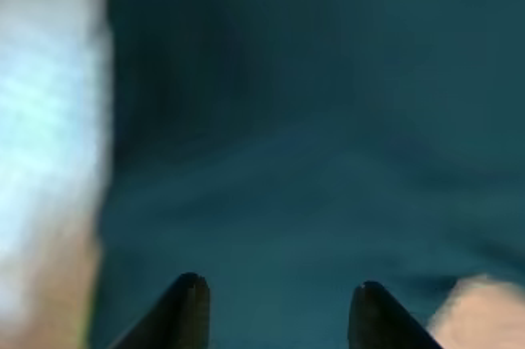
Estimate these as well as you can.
<question>By how much should the gripper move forward to bring its tips level with the fabric located at [450, 20]?</question>
<answer>Roughly 11.3 centimetres</answer>
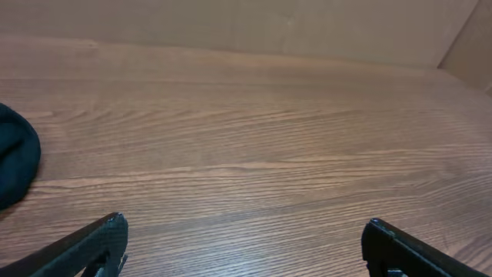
<question>By how much should the gripper move forward to bring its tips level with the fabric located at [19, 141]?</question>
<answer>Roughly 14.7 centimetres</answer>
